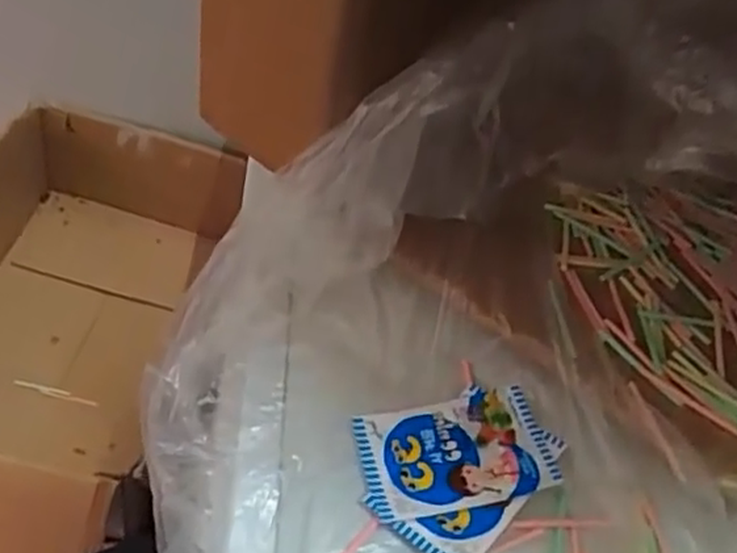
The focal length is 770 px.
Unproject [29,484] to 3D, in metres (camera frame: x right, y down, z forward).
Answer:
(-0.284, 0.174, 0.660)

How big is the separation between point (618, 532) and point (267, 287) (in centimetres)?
24.1

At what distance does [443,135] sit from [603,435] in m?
0.196

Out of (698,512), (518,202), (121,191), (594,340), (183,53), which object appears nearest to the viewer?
(698,512)

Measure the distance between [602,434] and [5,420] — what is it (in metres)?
0.640

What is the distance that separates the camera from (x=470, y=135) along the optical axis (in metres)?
0.452

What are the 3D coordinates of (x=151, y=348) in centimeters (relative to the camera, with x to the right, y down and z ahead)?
(-25.4, 8.5, 91.8)

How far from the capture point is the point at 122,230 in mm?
1014

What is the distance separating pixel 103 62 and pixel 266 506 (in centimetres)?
61.0

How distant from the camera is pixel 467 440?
1.445ft

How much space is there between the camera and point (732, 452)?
42.1 centimetres

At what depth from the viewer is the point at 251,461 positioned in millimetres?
402

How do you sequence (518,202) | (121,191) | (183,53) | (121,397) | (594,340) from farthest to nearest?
(121,191) > (121,397) > (183,53) > (518,202) > (594,340)

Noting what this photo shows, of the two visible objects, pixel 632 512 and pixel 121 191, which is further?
pixel 121 191

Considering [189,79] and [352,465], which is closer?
[352,465]

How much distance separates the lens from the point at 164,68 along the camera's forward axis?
0.811 metres

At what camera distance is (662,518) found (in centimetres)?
41.2

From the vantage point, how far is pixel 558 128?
499mm

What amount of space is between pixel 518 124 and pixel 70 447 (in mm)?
587

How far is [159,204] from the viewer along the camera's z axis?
993 millimetres

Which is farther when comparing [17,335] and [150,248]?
[150,248]

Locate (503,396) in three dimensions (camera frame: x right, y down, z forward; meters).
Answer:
(0.080, 0.070, 0.455)

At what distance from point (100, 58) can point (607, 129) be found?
0.566m
